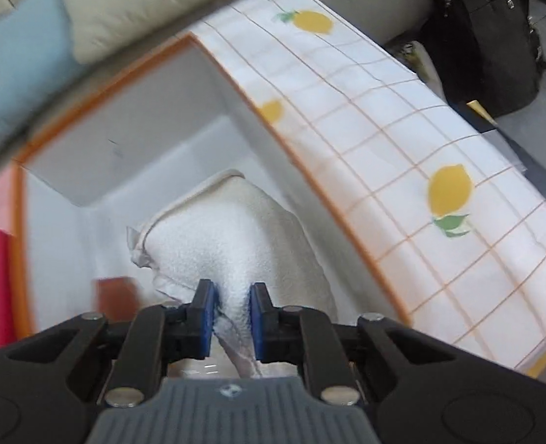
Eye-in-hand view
What's the camera depth reading for pixel x=214, y=236? A rough figure will do.
Close to 149 millimetres.
What's the camera's distance to pixel x=109, y=274? A rough figure will do.
343 millimetres or so.
Guess how far pixel x=29, y=249 is from the lens. A rough figure will do.
255 millimetres.
Depth to pixel x=305, y=343, please. A rough figure will do.
79 millimetres, roughly.
